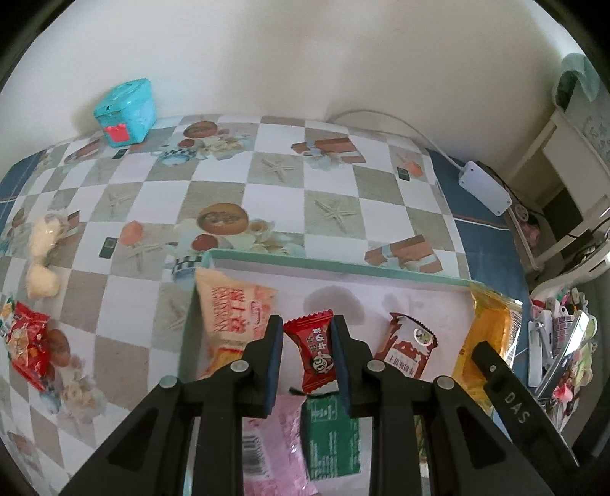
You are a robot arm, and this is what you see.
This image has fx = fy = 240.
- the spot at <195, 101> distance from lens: 11.0 inches
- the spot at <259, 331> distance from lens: 6.2 inches
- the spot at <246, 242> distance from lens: 8.6 inches
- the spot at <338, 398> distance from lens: 5.8 inches
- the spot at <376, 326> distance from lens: 8.0 inches
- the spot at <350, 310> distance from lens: 8.1 inches
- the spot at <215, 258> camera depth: 7.2 inches
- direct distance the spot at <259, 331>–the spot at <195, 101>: 14.2 inches
